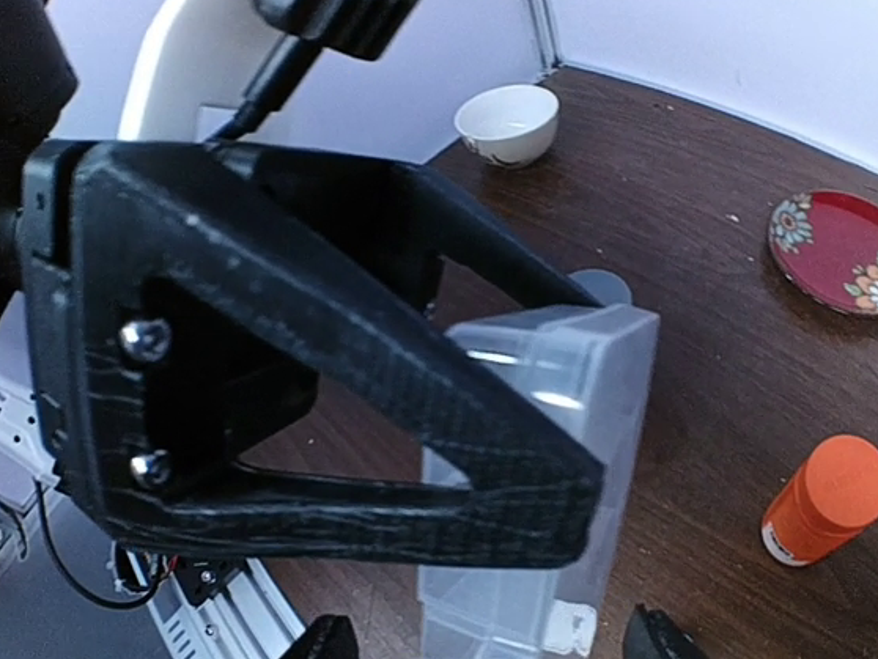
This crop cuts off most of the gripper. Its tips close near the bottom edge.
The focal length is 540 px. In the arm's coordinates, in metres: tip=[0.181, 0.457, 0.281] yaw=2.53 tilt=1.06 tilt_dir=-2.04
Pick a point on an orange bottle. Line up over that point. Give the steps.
Orange bottle: at (839, 493)
Where the gripper would land: (490, 641)
Offset right in the image ≈ 0.144 m
Offset up in the image ≈ 0.064 m
Image right, in the arm's axes = (cos(yaw), sin(yaw)) = (cos(2.53), sin(2.53)) = (-0.819, 0.574)
Image up, in the arm's axes = (-sin(yaw), cos(yaw)) = (-0.574, -0.819)
Move = offset right · image right + offset up · image up = 0.144 · (-0.819, 0.574) + 0.064 · (-0.574, -0.819) = (-0.155, 0.030) m
New position = tip + move = (0.181, 0.457) + (-0.155, 0.030) = (0.026, 0.487) m
Length of the move = √((-0.155)² + 0.030²) = 0.158 m
Lined up before moving (within 0.02 m)? 0.158 ≥ 0.02, so no
